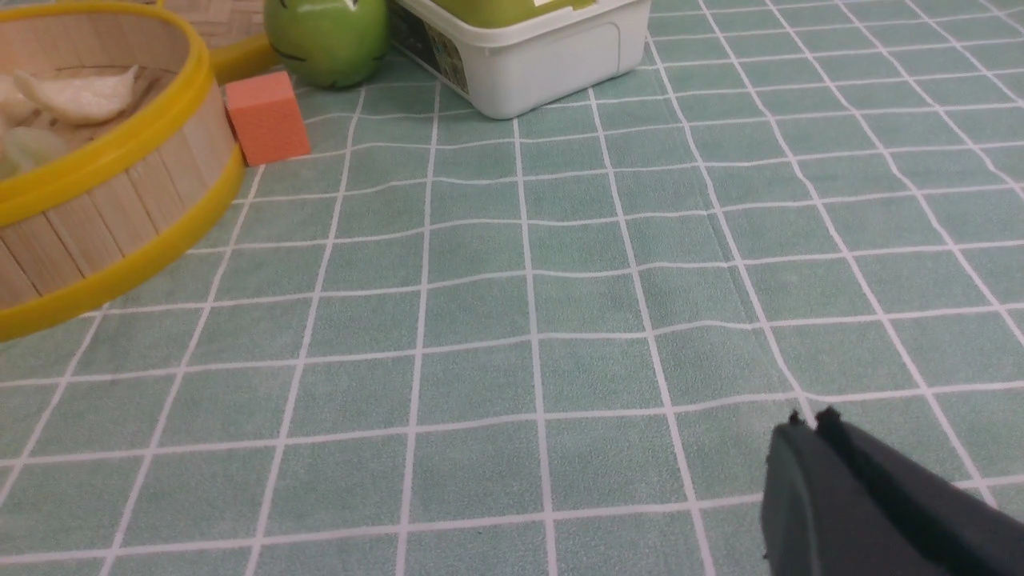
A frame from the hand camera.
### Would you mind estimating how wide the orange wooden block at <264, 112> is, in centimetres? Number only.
3.6

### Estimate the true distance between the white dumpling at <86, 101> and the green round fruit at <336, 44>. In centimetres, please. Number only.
13.6

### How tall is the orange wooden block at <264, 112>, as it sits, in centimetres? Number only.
3.5

